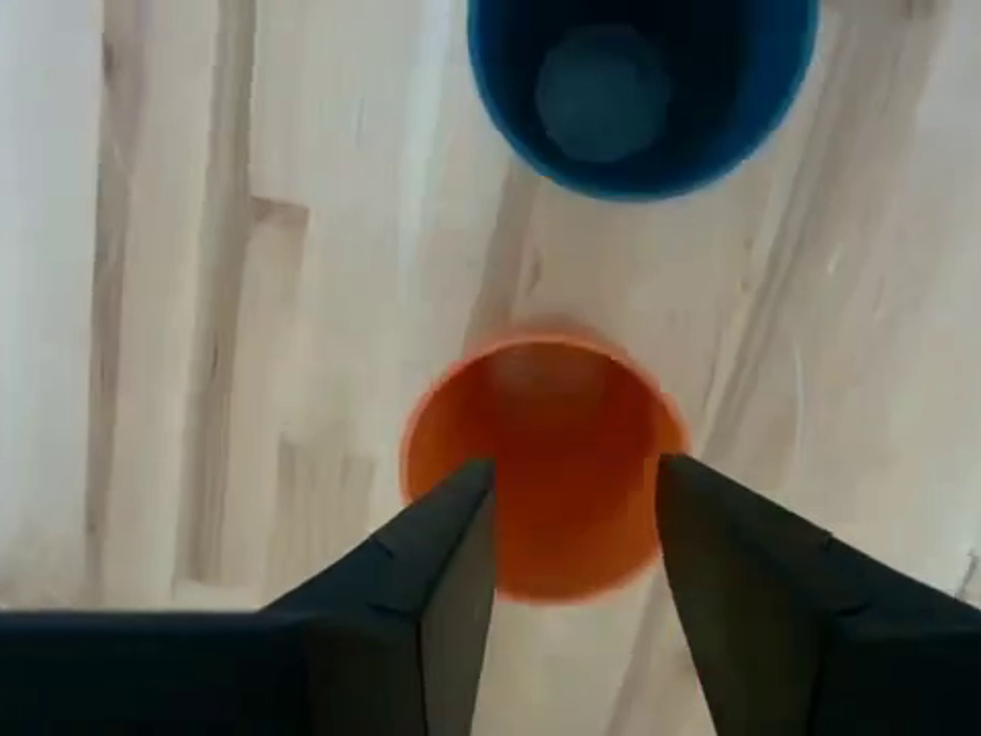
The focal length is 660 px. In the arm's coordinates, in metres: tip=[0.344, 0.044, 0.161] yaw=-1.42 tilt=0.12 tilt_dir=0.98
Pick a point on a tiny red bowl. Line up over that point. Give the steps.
Tiny red bowl: at (546, 461)
Spot straight below the gripper: (567, 315)
Error right in the image ≈ -0.008 m
Error up in the image ≈ -0.057 m
Image right, in the arm's axes = (cos(yaw), sin(yaw)) = (cos(-1.42), sin(-1.42)) = (0.150, -0.989)
Image up, in the arm's axes = (-sin(yaw), cos(yaw)) = (0.989, 0.150)
Move = error right · image right + error up · image up = -0.008 · (0.150, -0.989) + (-0.057) · (0.989, 0.150) = (-0.058, -0.001) m
Target = tip + move = (0.344, 0.044) + (-0.058, -0.001) = (0.286, 0.043) m
Length of the move = √((-0.058)² + (-0.001)²) = 0.058 m
Lined up before the move (within 0.02 m)? 0.058 ≥ 0.02, so no
